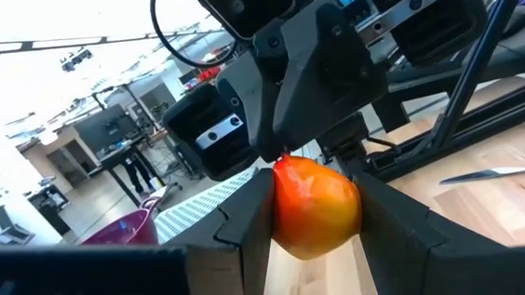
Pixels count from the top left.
* **the small orange-red pear-shaped toy fruit_width:** 2.6 cm.
* **the small orange-red pear-shaped toy fruit depth estimate:** 8.8 cm.
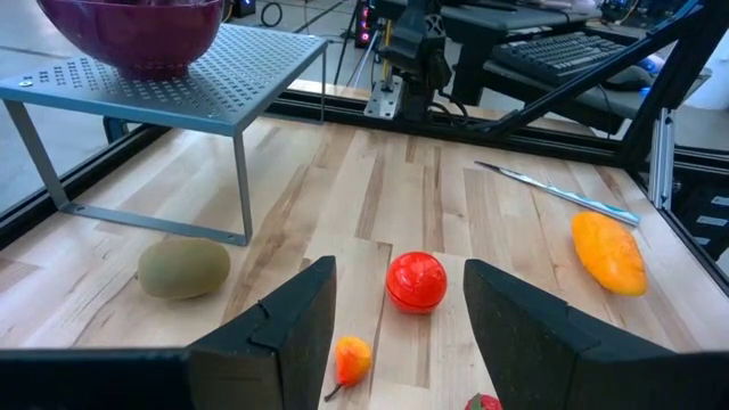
* **the red ball at (416, 273)_width:** 5.2 cm.
* **the red ball at (416, 273) depth estimate:** 31.7 cm.
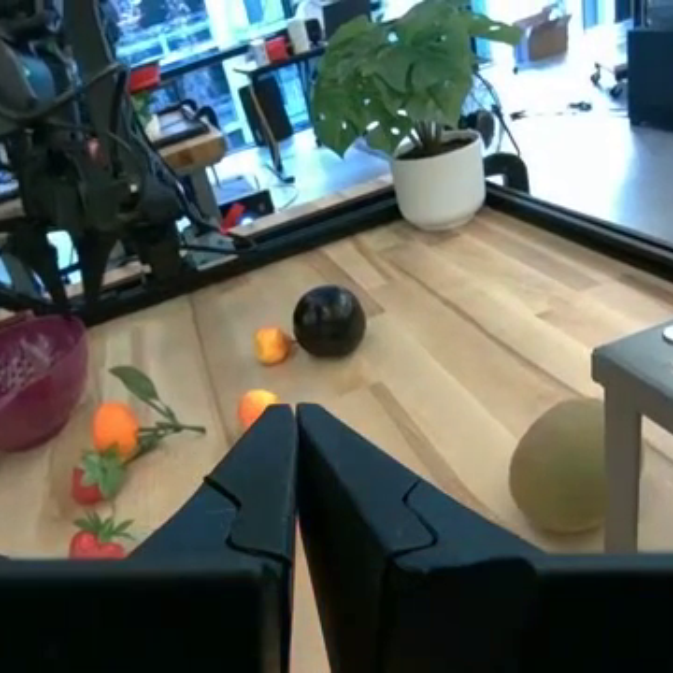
* **the strawberry at (98, 475)_width:** 3.5 cm.
* **the strawberry at (98, 475) depth estimate:** 41.2 cm.
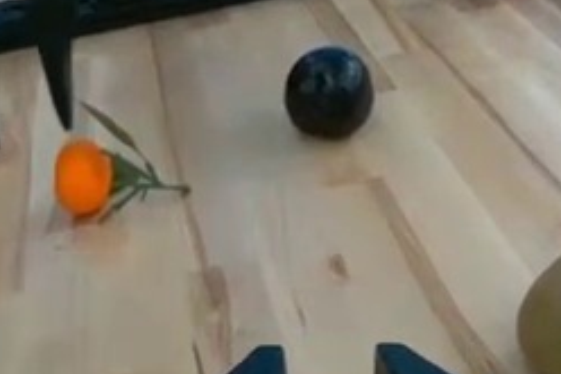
* **the orange at (84, 164)_width:** 3.2 cm.
* **the orange at (84, 164) depth estimate:** 43.4 cm.
